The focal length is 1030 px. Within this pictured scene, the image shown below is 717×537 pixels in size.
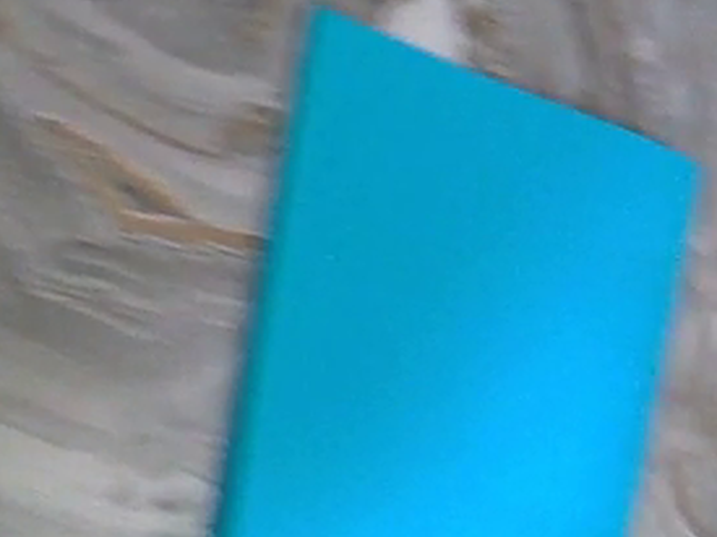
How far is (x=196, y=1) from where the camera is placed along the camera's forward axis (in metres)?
0.122

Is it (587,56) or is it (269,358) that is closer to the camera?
(269,358)

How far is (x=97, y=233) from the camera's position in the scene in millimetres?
116

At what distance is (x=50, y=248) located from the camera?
0.366 ft

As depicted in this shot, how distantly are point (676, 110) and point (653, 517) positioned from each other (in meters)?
0.080

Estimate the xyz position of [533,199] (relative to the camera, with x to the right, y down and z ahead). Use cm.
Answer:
(2.7, -1.1, 16.6)

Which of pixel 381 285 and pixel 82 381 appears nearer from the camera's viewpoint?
pixel 82 381

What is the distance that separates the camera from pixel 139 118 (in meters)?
0.118

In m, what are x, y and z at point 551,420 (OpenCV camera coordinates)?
(0.033, 0.026, 0.176)

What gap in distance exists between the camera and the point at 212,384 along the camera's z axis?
0.129 metres

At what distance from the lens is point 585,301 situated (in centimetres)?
17.7

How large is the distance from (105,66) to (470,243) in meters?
0.065

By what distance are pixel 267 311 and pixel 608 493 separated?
91mm

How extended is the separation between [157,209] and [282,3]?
3.2cm

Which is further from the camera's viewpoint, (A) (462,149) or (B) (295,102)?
(A) (462,149)

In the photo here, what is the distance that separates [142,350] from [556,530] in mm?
93

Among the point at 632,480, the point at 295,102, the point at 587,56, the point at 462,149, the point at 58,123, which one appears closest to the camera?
the point at 58,123

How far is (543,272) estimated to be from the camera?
0.169m

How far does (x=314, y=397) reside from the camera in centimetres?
14.0

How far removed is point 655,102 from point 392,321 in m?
0.075

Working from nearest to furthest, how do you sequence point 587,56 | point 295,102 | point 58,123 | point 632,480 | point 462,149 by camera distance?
point 58,123 → point 295,102 → point 462,149 → point 587,56 → point 632,480

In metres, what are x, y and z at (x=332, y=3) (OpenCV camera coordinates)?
(-0.004, -0.035, 0.136)

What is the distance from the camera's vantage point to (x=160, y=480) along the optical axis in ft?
0.409
